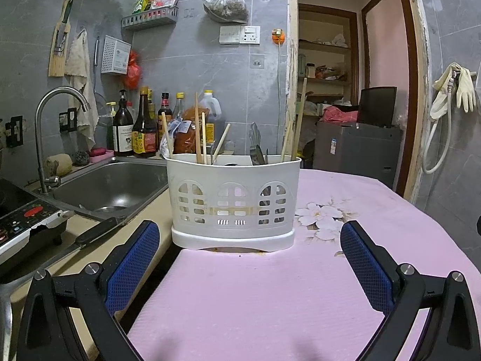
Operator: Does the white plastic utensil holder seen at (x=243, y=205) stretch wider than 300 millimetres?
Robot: Nope.
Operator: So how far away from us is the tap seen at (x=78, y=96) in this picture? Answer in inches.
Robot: 15.3 inches.
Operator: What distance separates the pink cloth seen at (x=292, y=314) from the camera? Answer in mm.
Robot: 174 millimetres.
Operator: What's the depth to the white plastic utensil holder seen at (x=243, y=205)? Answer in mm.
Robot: 269 millimetres.
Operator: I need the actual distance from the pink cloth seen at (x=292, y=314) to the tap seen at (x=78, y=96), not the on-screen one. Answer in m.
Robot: 0.600 metres.
